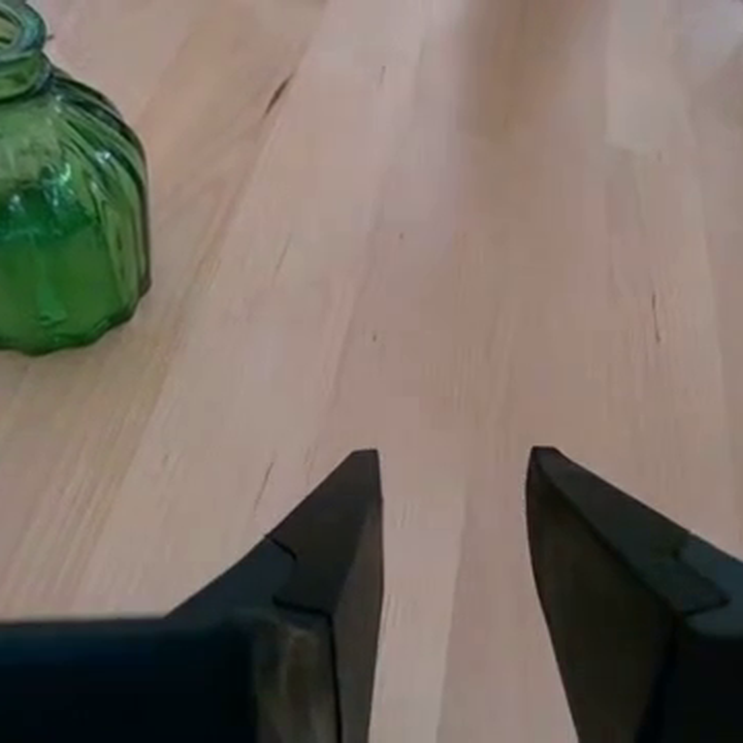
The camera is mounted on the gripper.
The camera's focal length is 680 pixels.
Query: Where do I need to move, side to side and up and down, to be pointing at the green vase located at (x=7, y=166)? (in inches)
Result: left 3.8 and up 1.8
